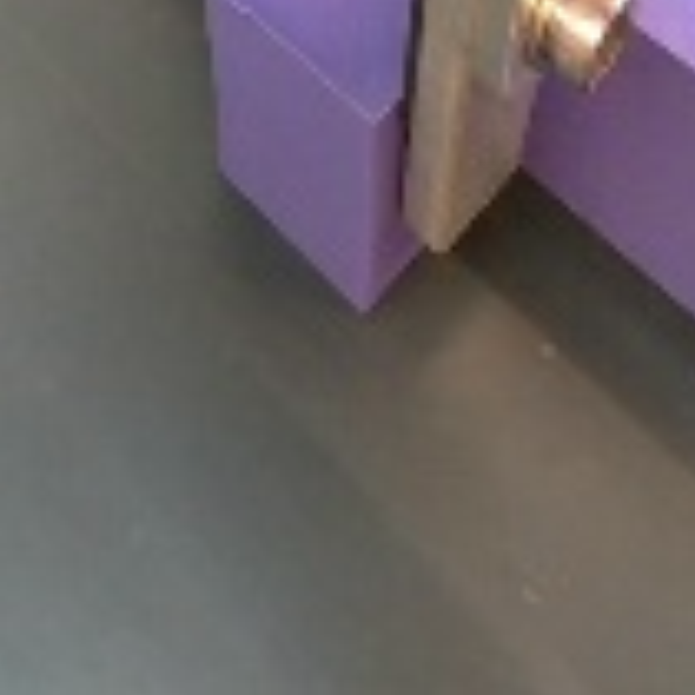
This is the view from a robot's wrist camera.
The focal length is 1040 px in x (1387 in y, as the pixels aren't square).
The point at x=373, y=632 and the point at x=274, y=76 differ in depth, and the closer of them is the point at x=373, y=632.
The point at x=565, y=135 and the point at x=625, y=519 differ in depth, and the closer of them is the point at x=625, y=519.
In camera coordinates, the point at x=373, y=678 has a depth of 12.5 cm.
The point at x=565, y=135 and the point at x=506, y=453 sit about 4.1 cm from each other.
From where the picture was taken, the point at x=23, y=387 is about 14.0 cm away.
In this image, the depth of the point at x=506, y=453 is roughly 14.0 cm.
